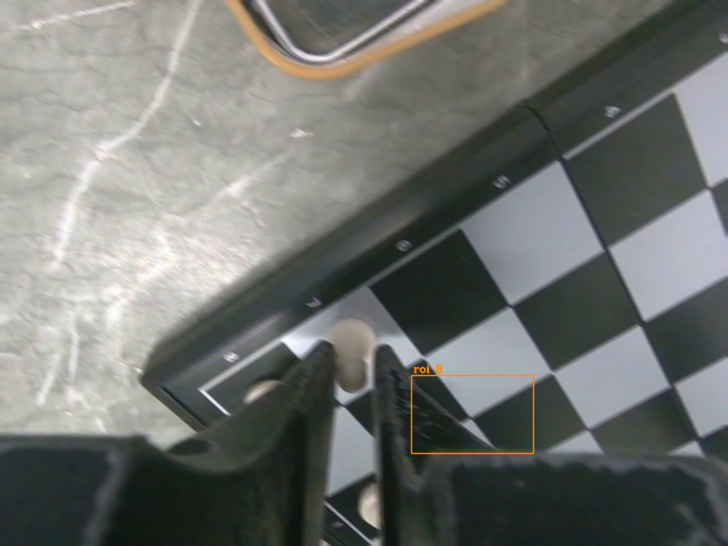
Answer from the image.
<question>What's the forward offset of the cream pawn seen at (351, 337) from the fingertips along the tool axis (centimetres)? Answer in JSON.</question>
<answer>{"value_cm": 0.5}</answer>
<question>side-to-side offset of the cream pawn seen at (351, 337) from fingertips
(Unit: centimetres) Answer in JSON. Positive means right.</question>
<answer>{"right_cm": -0.1}</answer>
